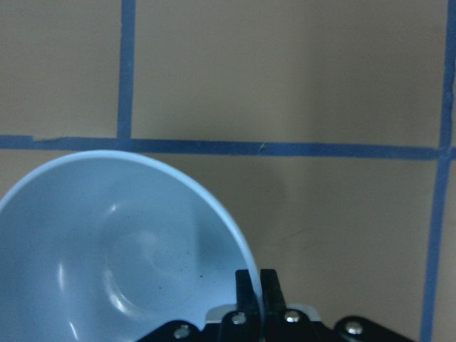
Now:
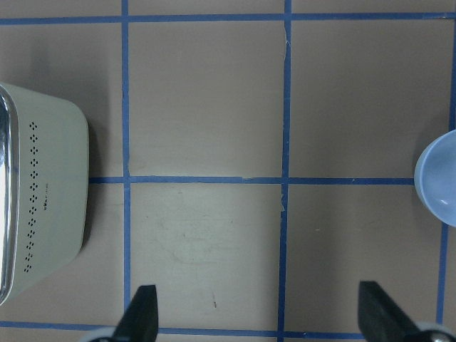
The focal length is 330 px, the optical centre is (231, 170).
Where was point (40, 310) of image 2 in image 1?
out of view
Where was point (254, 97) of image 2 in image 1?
out of view
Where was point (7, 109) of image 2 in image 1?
out of view
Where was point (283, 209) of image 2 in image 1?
hidden
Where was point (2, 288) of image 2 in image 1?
out of view
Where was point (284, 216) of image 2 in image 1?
hidden
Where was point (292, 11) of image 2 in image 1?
out of view
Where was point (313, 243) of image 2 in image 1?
hidden
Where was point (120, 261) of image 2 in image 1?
out of view
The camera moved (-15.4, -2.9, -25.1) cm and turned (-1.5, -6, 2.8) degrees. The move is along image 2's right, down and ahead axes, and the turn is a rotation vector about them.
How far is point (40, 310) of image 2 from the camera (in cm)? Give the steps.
In image 1: out of view, so can't triangulate
Depth by eye ≈ 52.3 cm
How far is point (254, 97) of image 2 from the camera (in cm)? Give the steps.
In image 1: out of view, so can't triangulate
Depth by eye ≈ 48.8 cm
